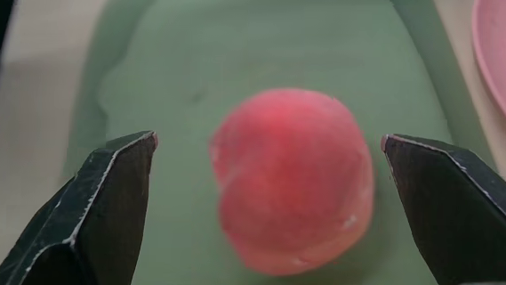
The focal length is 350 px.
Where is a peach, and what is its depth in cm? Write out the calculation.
Pixel: (293, 175)
Opposite edges: (281, 89), (306, 270)
Apparent span = √((306 - 281)² + (270 - 89)²) = 183 px
Physical span ≈ 6.4 cm
Distance from the camera = focal length × physical span / apparent span = 350 × 6.4 / 183 = 12.2 cm
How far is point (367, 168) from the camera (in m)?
0.125
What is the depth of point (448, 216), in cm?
7.2
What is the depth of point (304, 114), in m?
0.120
